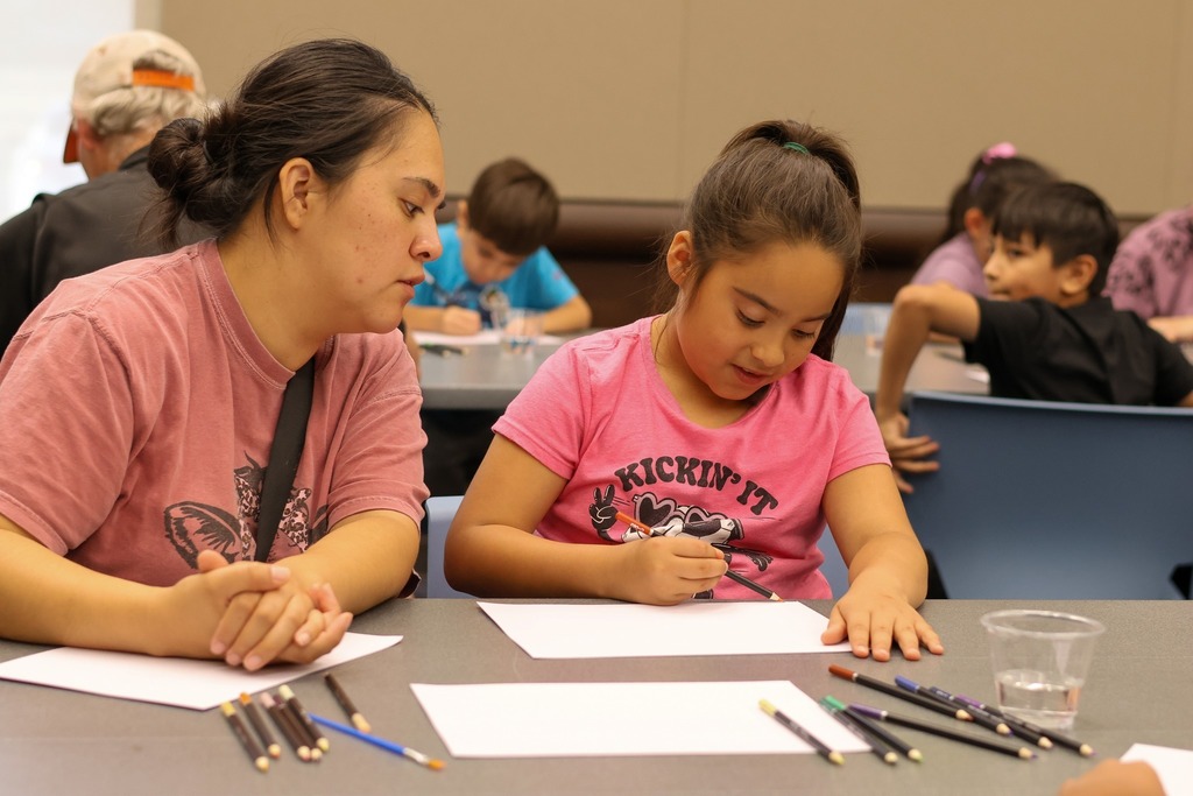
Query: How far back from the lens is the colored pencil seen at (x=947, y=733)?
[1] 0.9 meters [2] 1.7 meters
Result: [2] 1.7 meters
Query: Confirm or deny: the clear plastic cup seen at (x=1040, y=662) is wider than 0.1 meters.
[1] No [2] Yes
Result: [1] No
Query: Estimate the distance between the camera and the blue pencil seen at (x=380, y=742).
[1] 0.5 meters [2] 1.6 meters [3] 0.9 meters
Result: [2] 1.6 meters
